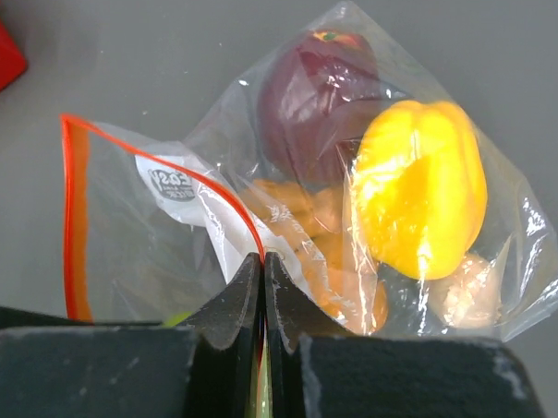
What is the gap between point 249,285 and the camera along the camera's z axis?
4.10 inches

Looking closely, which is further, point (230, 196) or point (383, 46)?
point (383, 46)

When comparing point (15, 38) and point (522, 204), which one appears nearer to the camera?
point (522, 204)

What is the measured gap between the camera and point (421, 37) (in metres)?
0.26

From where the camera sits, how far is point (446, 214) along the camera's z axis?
18.8 cm

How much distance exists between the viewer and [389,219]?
0.20m

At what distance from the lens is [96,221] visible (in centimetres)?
29.4

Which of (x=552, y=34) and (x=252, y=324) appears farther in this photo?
(x=552, y=34)

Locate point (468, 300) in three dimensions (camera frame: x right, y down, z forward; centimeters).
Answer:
(12.3, 5.9, 23.6)

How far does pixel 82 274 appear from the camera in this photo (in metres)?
0.29

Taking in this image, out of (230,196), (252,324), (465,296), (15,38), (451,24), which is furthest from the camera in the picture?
(15,38)

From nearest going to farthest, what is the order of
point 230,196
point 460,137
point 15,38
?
1. point 230,196
2. point 460,137
3. point 15,38

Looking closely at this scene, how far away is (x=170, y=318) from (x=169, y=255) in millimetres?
50

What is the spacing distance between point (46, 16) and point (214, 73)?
0.526 ft

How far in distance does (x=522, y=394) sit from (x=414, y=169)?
0.560 ft

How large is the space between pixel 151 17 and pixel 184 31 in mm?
31

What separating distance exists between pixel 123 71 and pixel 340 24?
17.5 centimetres

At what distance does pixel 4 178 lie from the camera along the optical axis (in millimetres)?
297

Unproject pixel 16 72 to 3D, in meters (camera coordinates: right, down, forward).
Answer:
(-0.218, -0.113, 0.293)

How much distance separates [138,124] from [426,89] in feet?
0.72

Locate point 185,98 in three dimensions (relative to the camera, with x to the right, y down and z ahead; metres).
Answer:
(-0.073, -0.086, 0.281)

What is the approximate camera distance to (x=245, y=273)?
0.379 feet

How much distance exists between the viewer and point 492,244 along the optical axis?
0.797 ft
